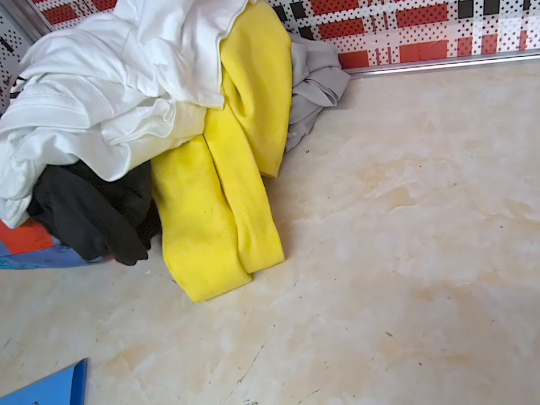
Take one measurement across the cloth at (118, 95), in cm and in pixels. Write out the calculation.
Physical span ≈ 15.0 cm
Opposite edges: (65, 29), (164, 151)
Span in the image = √((164 - 65)² + (151 - 29)²) = 157 px
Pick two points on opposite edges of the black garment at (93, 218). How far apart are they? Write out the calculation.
Physical span ≈ 7.8 cm
Opposite edges: (93, 259), (94, 173)
Span in the image = √((94 - 93)² + (259 - 173)²) = 86 px
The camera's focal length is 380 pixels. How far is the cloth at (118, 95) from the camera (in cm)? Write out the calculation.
Distance = focal length × physical span / span in the image = 380 × 15.0 / 157 = 36.3 cm
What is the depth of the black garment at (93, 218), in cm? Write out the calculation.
Distance = focal length × physical span / span in the image = 380 × 7.8 / 86 = 34.5 cm
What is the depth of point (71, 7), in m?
0.62
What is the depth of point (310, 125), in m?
0.48
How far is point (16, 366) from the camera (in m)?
0.42
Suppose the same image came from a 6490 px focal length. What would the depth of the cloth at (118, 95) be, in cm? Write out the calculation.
Distance = focal length × physical span / span in the image = 6490 × 15.0 / 157 = 620.1 cm
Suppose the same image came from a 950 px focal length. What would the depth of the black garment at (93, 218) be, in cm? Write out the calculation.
Distance = focal length × physical span / span in the image = 950 × 7.8 / 86 = 86.2 cm
